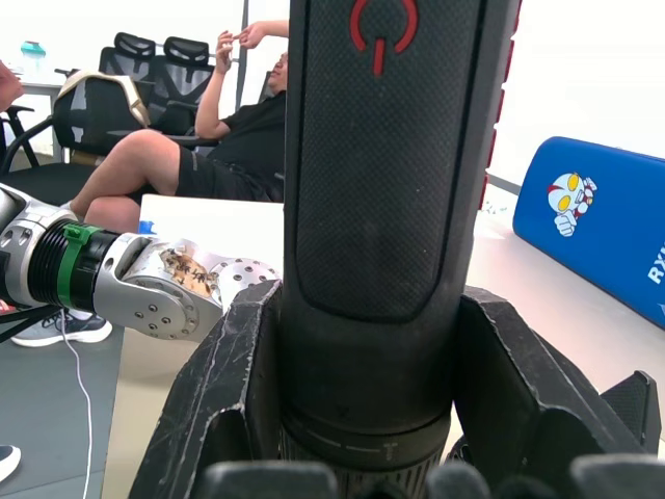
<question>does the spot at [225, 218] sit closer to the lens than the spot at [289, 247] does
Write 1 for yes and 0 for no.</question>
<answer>0</answer>
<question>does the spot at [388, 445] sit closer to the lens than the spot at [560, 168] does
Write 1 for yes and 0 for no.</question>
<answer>1</answer>
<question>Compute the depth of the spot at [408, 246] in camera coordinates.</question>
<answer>In this image, the depth of the spot at [408, 246] is roughly 6.3 centimeters.</answer>
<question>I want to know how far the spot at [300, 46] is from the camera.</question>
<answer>The z-distance from the camera to the spot at [300, 46] is 6.1 centimeters.</answer>
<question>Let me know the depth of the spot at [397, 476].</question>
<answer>The distance between the camera and the spot at [397, 476] comes out to 7.6 centimeters.</answer>
